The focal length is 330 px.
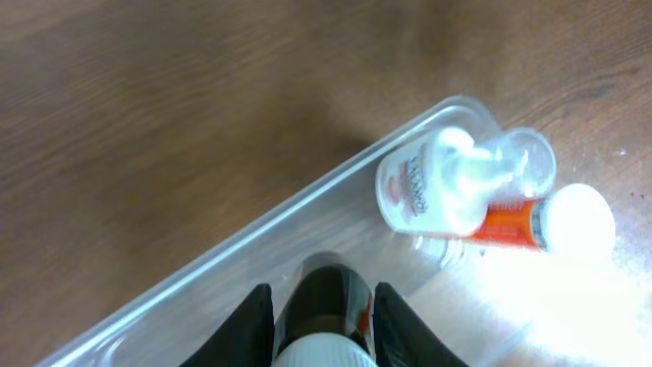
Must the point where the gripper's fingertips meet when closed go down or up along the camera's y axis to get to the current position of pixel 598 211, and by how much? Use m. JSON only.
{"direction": "up", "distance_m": 0.022}

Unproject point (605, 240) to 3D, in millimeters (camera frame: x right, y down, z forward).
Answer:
(125, 25, 146)

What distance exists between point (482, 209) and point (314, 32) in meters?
0.203

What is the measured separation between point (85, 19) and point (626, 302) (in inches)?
20.84

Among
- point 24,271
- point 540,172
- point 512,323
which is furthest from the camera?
point 512,323

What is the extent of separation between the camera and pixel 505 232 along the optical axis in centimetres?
17.3

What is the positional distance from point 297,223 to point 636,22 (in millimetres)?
395

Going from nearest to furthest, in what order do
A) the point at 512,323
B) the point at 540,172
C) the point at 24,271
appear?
the point at 540,172, the point at 24,271, the point at 512,323

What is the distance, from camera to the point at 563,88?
1.034 ft

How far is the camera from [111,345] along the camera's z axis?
0.792ft

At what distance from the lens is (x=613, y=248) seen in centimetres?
30.7

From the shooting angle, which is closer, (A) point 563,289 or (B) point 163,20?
(B) point 163,20

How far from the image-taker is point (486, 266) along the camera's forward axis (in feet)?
0.945

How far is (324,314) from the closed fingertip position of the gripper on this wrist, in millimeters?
17

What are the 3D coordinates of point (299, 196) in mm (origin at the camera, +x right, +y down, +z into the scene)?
(-23, 10, 270)

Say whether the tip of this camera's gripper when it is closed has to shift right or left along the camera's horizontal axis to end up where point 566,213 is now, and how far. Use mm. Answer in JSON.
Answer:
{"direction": "right", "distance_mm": 108}

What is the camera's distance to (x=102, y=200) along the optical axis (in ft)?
0.820

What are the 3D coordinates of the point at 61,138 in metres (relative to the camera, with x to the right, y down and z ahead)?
(-0.202, -0.035, 0.250)

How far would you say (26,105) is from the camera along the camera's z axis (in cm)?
24.8

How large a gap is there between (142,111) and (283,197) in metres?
0.130

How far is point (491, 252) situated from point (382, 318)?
249mm

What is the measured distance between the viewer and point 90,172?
0.821ft

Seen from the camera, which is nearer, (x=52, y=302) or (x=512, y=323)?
(x=52, y=302)

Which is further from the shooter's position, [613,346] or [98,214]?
[613,346]

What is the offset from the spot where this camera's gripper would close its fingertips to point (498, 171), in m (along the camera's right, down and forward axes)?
(0.082, -0.040, 0.059)

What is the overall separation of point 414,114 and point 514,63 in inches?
4.54

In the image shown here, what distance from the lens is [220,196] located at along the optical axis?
0.860ft
